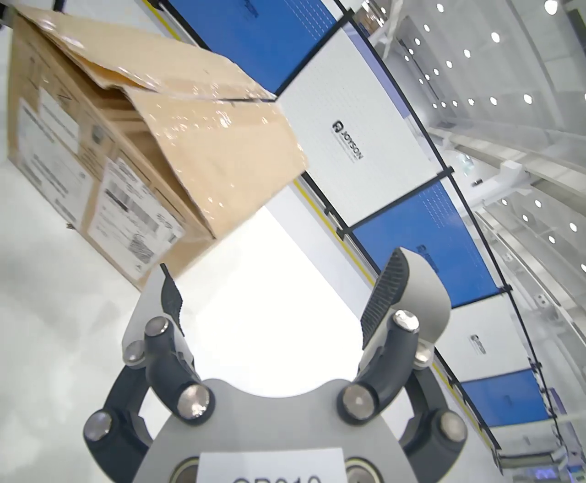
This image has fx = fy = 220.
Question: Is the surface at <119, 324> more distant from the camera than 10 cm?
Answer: yes

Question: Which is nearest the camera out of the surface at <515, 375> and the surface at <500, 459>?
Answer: the surface at <515, 375>

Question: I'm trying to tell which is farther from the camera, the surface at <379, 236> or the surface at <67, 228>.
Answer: the surface at <379, 236>

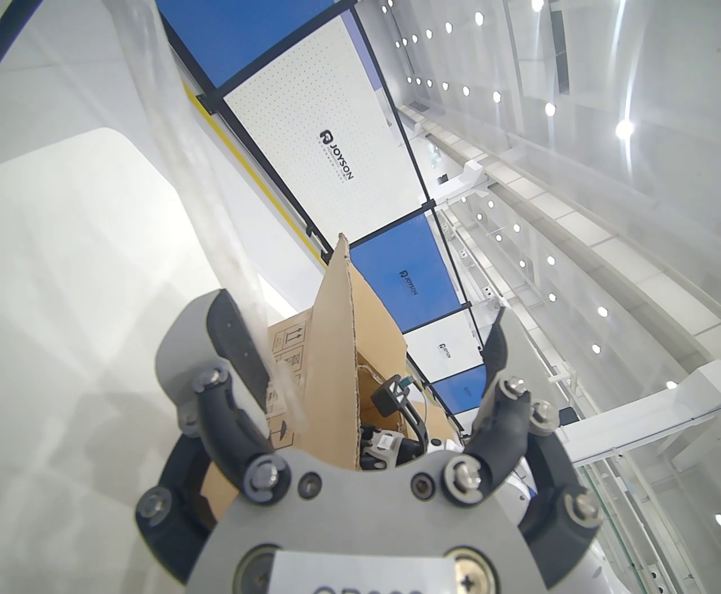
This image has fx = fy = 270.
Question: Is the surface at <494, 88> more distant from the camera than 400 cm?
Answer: yes

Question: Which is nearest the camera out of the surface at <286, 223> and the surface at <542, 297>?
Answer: the surface at <286, 223>

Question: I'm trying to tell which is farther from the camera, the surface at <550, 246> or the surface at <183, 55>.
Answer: the surface at <550, 246>

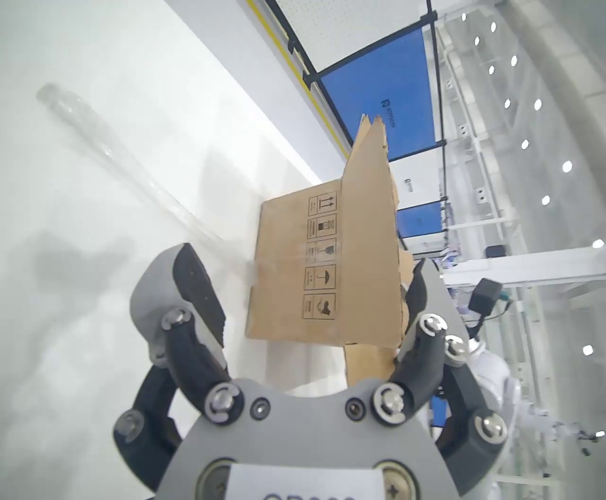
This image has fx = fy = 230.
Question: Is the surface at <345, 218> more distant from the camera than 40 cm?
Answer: no

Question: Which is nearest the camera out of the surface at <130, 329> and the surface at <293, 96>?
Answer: the surface at <130, 329>

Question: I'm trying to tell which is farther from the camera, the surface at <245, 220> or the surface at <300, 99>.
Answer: the surface at <300, 99>

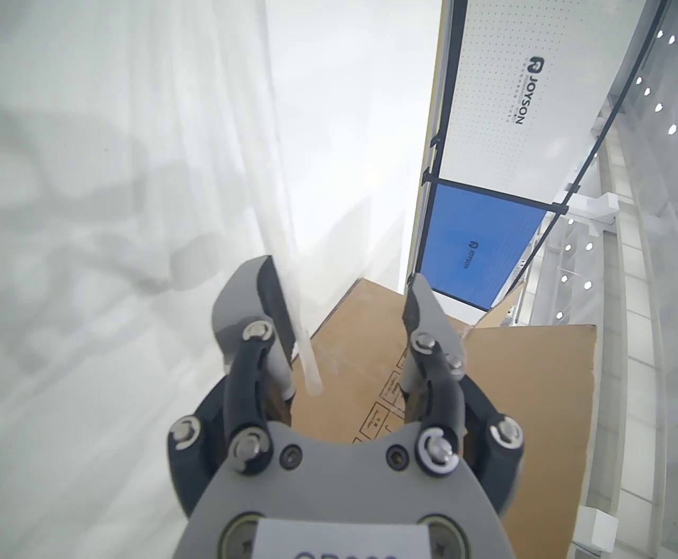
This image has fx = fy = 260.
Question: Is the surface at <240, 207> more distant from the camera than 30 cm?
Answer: no

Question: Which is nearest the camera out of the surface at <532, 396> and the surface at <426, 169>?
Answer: the surface at <532, 396>

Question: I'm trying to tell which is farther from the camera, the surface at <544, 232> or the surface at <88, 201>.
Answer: the surface at <544, 232>

